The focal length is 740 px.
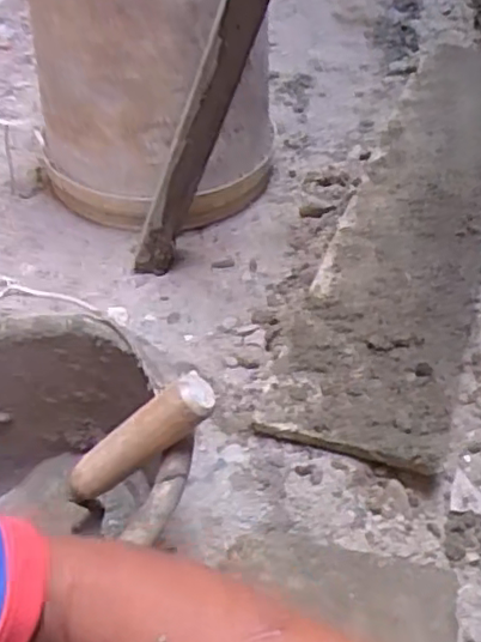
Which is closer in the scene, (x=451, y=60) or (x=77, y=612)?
(x=77, y=612)

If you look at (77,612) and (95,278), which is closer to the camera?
(77,612)

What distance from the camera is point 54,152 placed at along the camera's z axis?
35.29 inches

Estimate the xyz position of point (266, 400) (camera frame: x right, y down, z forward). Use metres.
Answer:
(0.025, 0.075, 0.703)

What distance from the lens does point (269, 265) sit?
87.0 cm

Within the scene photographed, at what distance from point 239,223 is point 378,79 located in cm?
43.2

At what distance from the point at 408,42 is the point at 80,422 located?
3.188 feet

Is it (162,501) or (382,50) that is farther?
(382,50)

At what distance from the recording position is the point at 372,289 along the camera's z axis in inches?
31.40

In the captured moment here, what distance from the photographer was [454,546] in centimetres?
64.7

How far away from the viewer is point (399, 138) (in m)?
1.02

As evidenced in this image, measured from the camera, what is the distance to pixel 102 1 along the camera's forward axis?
2.446ft

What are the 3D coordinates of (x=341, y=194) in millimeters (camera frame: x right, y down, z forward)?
(130, -163, 941)

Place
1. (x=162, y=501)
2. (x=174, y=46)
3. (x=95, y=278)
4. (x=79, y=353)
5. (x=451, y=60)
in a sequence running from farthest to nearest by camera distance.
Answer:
(x=451, y=60) → (x=95, y=278) → (x=174, y=46) → (x=79, y=353) → (x=162, y=501)

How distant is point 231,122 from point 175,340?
0.29m

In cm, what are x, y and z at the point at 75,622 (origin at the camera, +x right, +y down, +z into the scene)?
(-6.1, 11.2, 28.4)

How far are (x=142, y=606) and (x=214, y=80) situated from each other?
534 millimetres

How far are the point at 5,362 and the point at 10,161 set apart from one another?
500mm

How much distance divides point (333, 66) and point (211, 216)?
45.1 cm

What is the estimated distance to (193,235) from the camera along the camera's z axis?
908 mm

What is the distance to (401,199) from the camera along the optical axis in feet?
3.02

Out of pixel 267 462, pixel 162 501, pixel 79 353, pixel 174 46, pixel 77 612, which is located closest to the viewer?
pixel 77 612

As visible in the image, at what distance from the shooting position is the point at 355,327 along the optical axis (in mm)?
757
